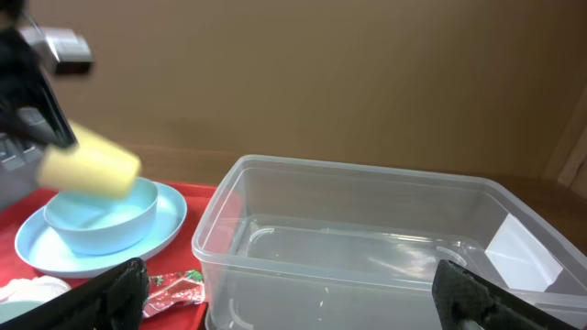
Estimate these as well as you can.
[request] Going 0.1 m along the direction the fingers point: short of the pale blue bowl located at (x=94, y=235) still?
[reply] yes
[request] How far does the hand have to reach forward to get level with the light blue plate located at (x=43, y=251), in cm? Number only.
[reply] 18.3
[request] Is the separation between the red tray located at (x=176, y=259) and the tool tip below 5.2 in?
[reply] no
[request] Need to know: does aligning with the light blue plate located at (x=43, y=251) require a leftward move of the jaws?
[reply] yes
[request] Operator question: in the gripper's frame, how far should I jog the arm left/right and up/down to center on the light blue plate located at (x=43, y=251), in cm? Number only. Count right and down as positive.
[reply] -27.5, 15.3
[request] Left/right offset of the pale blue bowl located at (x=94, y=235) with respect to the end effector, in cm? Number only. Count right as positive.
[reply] -20.4
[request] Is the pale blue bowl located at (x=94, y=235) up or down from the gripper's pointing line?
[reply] down
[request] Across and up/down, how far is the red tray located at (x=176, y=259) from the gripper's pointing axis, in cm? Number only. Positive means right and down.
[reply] -13.1, 16.9
